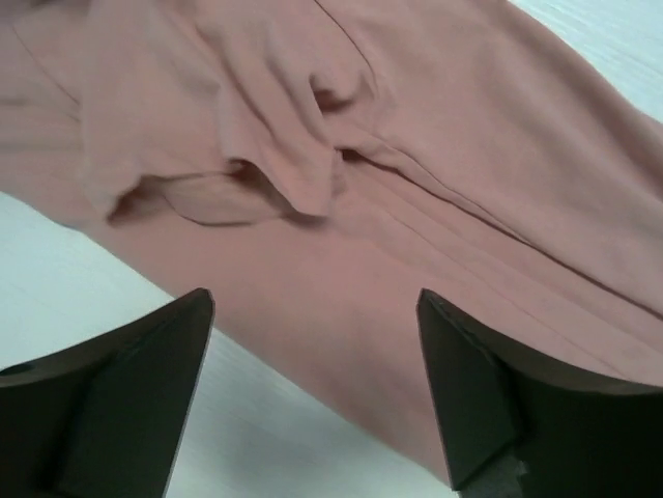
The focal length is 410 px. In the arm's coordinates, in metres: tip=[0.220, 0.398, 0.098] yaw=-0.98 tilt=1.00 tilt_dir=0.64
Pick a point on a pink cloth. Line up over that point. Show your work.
Pink cloth: pixel (314, 161)
Going straight down, the gripper lands at: (331, 300)
Gap right in the image ~ -0.010 m
Gap up in the image ~ 0.079 m
Image right, in the arm's axes = (cos(yaw), sin(yaw)) = (cos(-0.98), sin(-0.98)) = (0.557, -0.830)
Image up, in the arm's axes = (-sin(yaw), cos(yaw)) = (0.830, 0.557)
Move = gap right * image right + gap up * image up = -0.010 * (0.557, -0.830) + 0.079 * (0.830, 0.557) = (0.060, 0.052) m
New position = tip + move = (0.220, 0.398) + (0.060, 0.052) = (0.280, 0.450) m
Distance to move = sqrt(0.060**2 + 0.052**2) = 0.079 m
Lined up already (within 0.02 m)? 0.079 >= 0.02, so no
